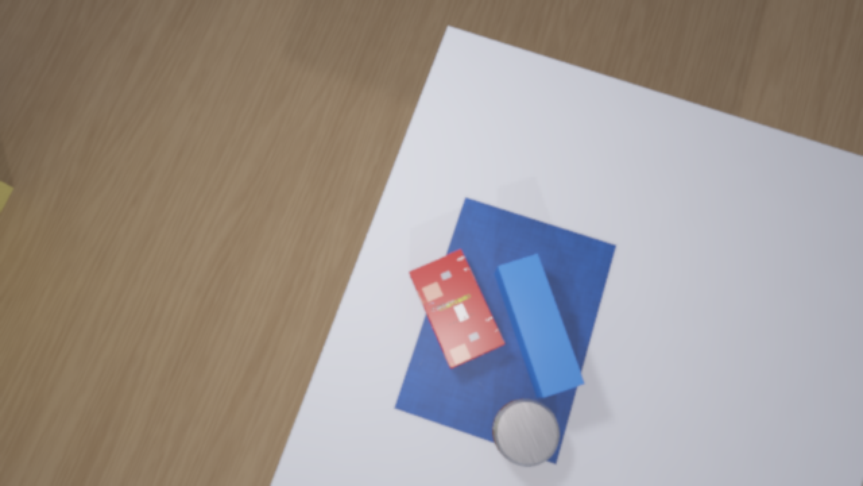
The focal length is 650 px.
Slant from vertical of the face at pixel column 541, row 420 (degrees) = 90°
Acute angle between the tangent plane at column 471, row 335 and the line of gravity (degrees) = 90°
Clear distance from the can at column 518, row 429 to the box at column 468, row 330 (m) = 0.07 metres
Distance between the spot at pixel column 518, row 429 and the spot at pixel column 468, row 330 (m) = 0.14 metres
